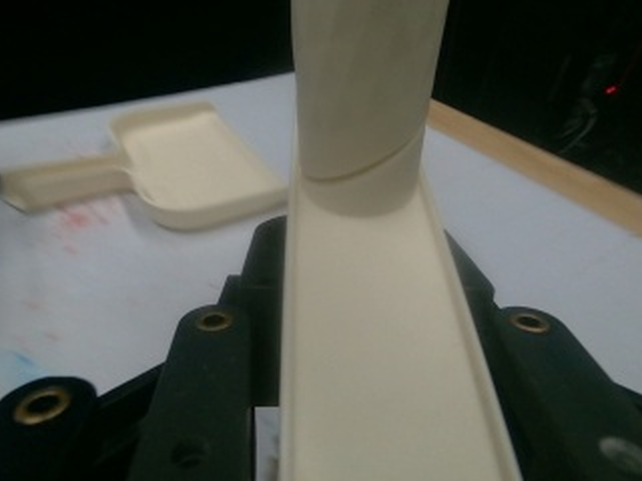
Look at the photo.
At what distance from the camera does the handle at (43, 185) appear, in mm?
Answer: ~290 millimetres.
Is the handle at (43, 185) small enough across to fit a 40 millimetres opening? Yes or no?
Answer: Yes.
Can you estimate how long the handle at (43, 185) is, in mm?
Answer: ~87 millimetres.
